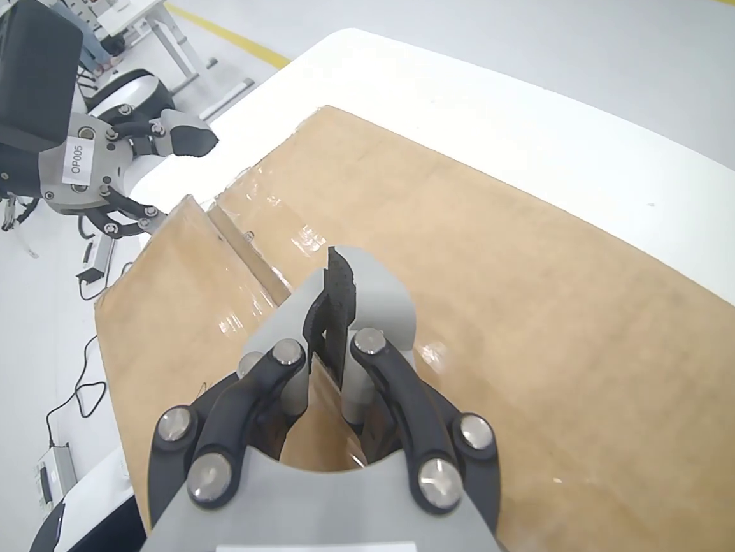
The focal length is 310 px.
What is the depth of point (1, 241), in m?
2.122
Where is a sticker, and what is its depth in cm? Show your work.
Pixel: (78, 162)
Opposite edges: (75, 184), (81, 138)
Size in pixels = sqrt((81 - 75)^2 + (184 - 138)^2) = 46 px
Real size: about 3.4 cm
Depth = focal length * real size / size in pixels = 310 * 3.4 / 46 = 22.9 cm
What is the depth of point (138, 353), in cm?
17.4
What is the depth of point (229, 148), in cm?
56.3
